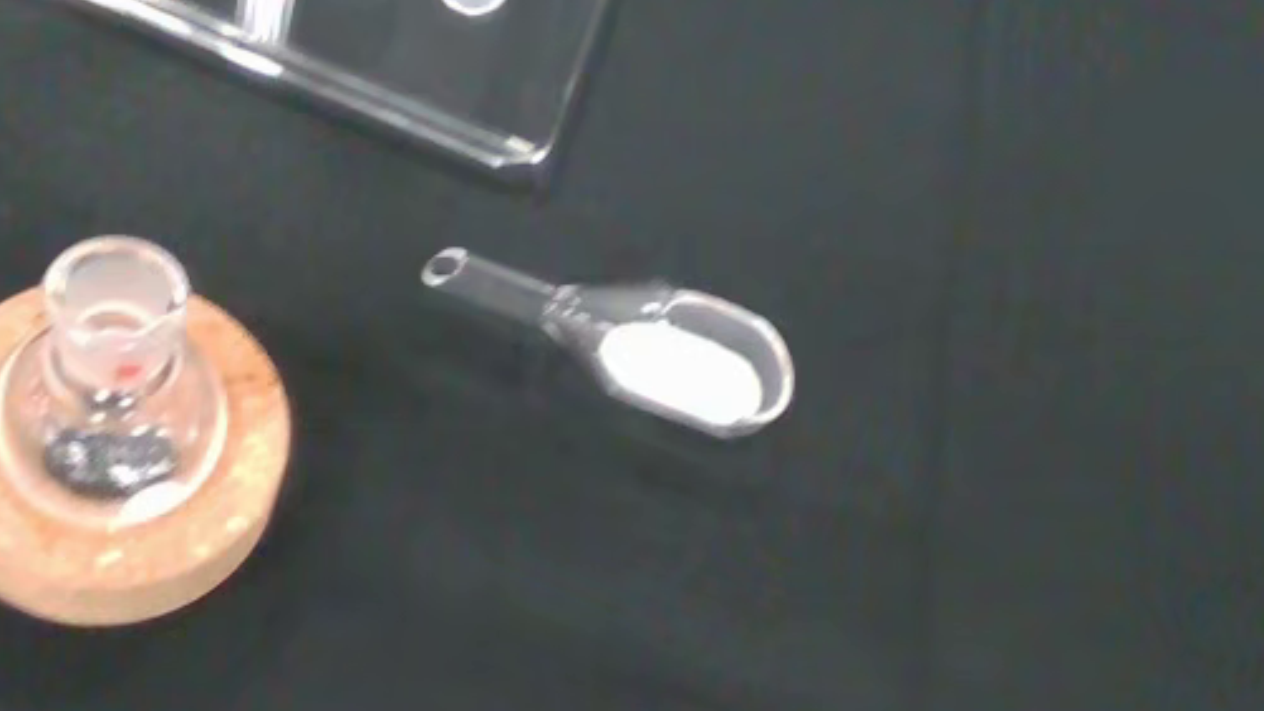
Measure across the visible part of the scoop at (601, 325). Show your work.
Real size ≈ 10.7 cm
Edge pixels: (428, 263), (791, 394)
Apparent size = √((791 − 428)² + (394 − 263)²) = 386 px
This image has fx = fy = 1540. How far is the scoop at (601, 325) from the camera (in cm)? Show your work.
Distance = focal length × real size / apparent size = 1540 × 10.7 / 386 = 42.7 cm
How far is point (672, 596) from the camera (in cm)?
41.1
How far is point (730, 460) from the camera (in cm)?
43.6
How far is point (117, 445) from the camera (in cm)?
33.8
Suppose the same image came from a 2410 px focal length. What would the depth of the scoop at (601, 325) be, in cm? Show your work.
Distance = focal length × real size / apparent size = 2410 × 10.7 / 386 = 66.8 cm
